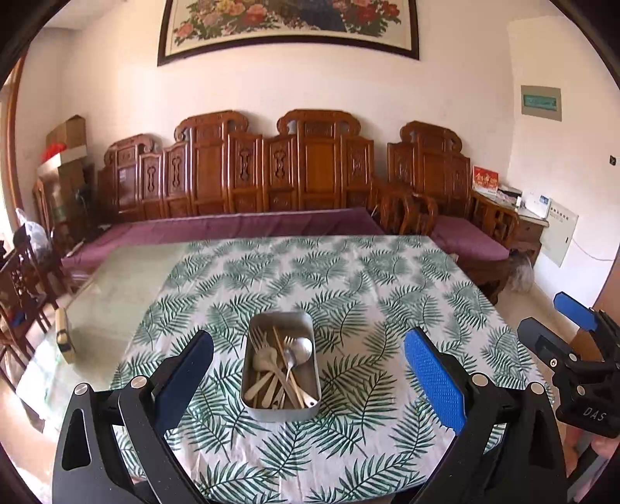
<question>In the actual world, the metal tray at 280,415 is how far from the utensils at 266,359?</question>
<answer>~4.3 inches</answer>
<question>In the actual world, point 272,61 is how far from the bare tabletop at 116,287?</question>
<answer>~58.6 inches</answer>
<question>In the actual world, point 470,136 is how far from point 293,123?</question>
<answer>~52.5 inches</answer>
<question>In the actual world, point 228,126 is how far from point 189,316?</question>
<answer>~49.0 inches</answer>
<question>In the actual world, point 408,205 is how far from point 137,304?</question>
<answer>~41.1 inches</answer>
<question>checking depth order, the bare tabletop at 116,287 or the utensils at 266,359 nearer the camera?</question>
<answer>Looks like the utensils.</answer>
